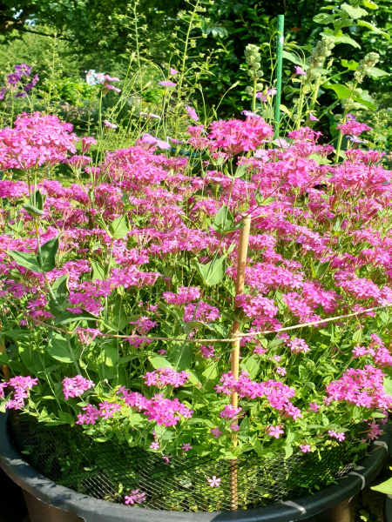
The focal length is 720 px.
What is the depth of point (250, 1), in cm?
205.4
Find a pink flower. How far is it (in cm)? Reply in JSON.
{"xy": [165, 378], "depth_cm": 86.9}
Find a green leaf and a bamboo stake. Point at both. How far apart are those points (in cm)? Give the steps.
Green leaf: at (75, 317), depth ≈ 87.6 cm
Bamboo stake: at (235, 344), depth ≈ 90.8 cm
Gap across the image ≈ 19.9 cm
Depth gap = 90.8 − 87.6 = 3.2 cm
Distance = √(gap across the image² + depth gap²) = √(19.9² + 3.2²) = 20.2 cm
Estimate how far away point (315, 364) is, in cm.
104.7
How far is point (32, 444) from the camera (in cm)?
103.0
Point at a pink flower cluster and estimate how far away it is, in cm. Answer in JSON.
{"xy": [260, 391], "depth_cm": 88.2}
